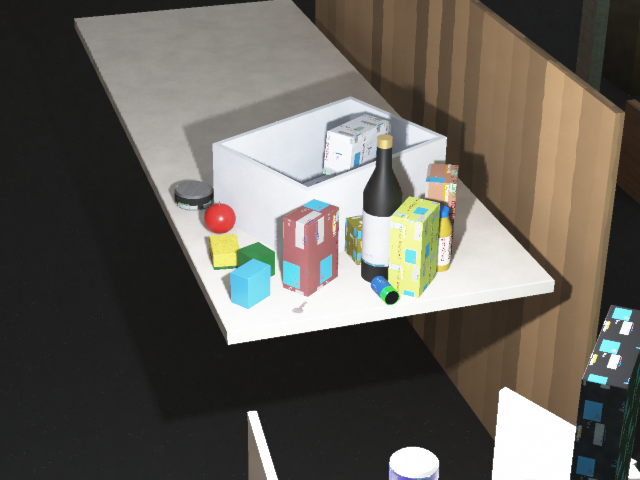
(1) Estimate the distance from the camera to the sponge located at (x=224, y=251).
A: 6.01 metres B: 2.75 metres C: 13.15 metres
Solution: B
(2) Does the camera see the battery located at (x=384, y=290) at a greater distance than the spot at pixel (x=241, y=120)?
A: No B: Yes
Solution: A
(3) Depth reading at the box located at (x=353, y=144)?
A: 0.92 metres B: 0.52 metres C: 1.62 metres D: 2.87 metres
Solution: D
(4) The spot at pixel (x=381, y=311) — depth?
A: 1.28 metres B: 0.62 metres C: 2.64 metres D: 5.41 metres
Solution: C
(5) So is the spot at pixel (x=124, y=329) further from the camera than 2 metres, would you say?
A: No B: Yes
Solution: B
